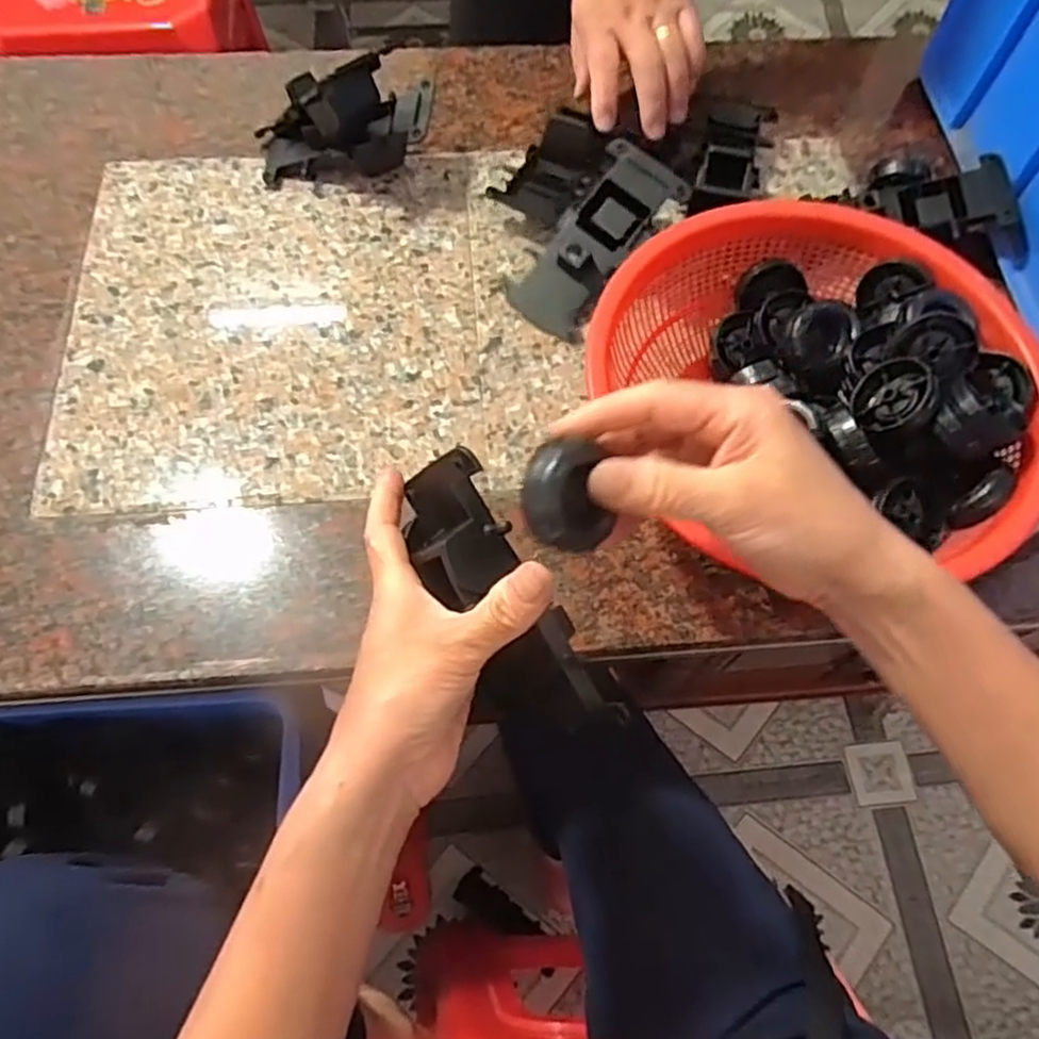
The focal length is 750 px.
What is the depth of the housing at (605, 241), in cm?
56.7
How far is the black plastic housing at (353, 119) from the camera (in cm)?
59.3
